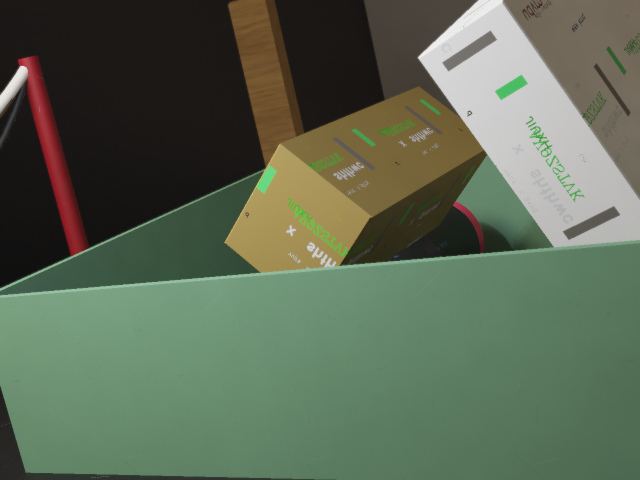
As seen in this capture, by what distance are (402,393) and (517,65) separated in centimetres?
18.4

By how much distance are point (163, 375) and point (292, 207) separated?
127 millimetres

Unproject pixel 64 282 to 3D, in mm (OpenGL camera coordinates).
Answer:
(-176, -29, -791)

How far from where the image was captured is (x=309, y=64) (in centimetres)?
492.6

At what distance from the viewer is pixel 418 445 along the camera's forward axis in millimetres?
600

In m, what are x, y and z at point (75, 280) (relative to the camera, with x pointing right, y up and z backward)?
(-0.171, -0.028, -0.801)

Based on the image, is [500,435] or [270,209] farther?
[270,209]

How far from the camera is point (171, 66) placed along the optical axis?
449.7 centimetres

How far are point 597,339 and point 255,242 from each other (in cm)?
21.4

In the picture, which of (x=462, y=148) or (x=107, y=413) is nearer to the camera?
(x=107, y=413)

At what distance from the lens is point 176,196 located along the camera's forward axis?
14.845 feet

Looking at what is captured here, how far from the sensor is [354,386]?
0.609m

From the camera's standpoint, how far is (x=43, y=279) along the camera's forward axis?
0.774m

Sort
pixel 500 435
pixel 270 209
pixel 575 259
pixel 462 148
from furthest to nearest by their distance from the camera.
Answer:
pixel 462 148, pixel 270 209, pixel 500 435, pixel 575 259

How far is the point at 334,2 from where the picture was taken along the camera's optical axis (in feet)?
16.421

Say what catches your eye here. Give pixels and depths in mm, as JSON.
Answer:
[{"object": "box", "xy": [358, 187], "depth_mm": 640}]

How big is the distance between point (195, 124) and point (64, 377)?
3.915 m

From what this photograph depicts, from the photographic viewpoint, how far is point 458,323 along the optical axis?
22.39 inches
